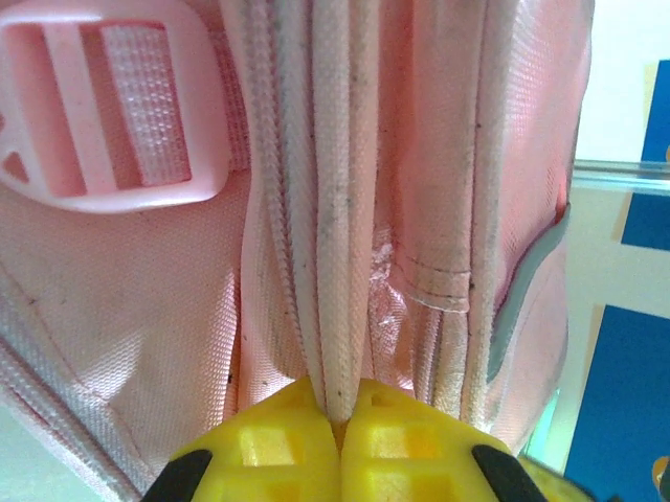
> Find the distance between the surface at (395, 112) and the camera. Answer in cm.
About 8.6 cm.
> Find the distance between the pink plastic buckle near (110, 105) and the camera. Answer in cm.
About 7.3 cm.
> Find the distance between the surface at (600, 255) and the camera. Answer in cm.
About 71.5 cm.
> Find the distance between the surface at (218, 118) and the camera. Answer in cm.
About 8.1 cm.
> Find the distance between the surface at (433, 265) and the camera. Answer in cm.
About 9.2 cm.
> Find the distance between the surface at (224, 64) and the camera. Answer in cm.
About 7.8 cm.
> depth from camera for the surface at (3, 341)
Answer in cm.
About 8.5 cm.
